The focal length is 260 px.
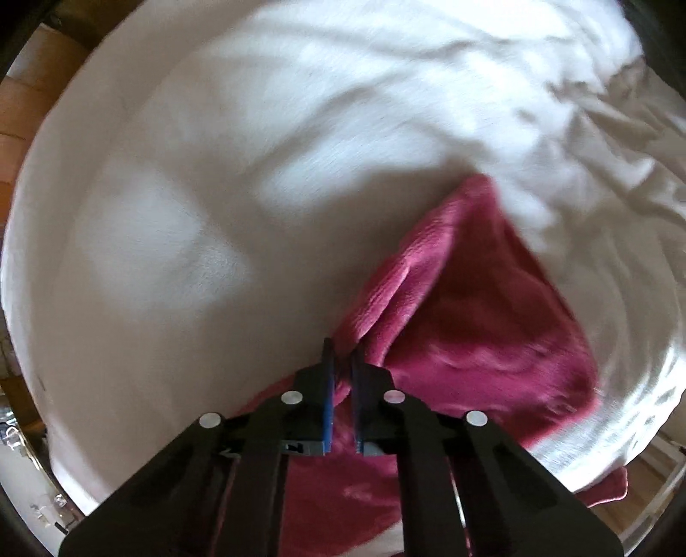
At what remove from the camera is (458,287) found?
0.135 m

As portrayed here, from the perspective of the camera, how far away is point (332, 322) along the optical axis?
14.8 centimetres

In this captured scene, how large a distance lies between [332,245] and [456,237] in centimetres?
6.8

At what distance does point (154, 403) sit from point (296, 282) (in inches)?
7.09

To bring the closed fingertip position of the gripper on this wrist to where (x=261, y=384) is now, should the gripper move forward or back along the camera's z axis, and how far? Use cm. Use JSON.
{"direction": "forward", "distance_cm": 3.0}

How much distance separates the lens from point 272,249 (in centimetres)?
14.2

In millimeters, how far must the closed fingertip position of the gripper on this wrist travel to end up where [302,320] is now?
35

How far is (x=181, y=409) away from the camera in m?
0.172

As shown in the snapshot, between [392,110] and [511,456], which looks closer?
[511,456]

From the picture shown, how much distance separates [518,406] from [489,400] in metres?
0.027

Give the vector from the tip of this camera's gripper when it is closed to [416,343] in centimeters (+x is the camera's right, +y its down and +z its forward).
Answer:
(3.8, -0.5, 0.1)

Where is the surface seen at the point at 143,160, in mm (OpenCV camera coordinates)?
(-142, -88, 134)

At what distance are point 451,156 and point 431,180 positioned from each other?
2.1cm

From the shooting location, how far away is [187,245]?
0.463 ft

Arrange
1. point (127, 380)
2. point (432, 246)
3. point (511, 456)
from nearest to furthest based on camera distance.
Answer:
1. point (511, 456)
2. point (432, 246)
3. point (127, 380)

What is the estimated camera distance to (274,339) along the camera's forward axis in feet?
0.502

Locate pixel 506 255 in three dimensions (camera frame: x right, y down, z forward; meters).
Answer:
(0.095, -0.016, 0.129)

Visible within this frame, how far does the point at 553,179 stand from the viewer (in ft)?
0.433

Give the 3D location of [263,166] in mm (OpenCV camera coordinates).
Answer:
(-44, -66, 135)

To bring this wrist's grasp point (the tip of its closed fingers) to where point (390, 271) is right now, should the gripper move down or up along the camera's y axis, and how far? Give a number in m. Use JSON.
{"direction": "up", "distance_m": 0.042}

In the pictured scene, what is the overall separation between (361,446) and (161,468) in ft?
0.187

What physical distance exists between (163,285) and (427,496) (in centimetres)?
17.8

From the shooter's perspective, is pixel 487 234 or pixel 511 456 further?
pixel 487 234

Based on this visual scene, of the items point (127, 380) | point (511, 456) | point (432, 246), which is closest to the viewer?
point (511, 456)

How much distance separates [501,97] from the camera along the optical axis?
12.2 centimetres

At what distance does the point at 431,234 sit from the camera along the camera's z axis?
0.122 meters
